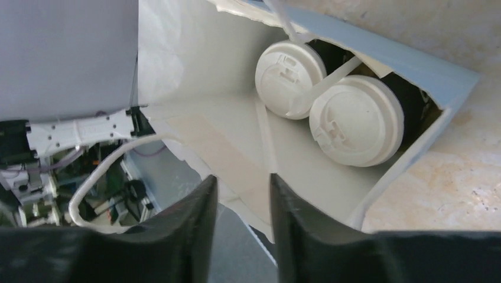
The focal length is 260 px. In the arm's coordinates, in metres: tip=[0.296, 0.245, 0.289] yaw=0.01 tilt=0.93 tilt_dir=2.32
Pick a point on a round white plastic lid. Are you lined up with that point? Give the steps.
Round white plastic lid: pixel (355, 112)
Going straight down, the gripper lands at: (340, 140)
Offset right in the picture ~ 0.015 m
Offset up in the picture ~ 0.029 m
Picture right, in the arm's axes = (cos(yaw), sin(yaw)) = (cos(0.01), sin(0.01)) = (1.000, 0.010)
Picture up, in the arm's axes = (-sin(yaw), cos(yaw)) = (-0.010, 1.000)
Move = offset right * picture right + offset up * picture up = 0.015 * (1.000, 0.010) + 0.029 * (-0.010, 1.000) = (0.015, 0.029) m
Target = tip + move = (0.296, 0.245) + (0.015, 0.029) = (0.311, 0.274) m
Length of the move = sqrt(0.015**2 + 0.029**2) = 0.033 m
Lined up (within 0.02 m)? 0.033 >= 0.02, so no
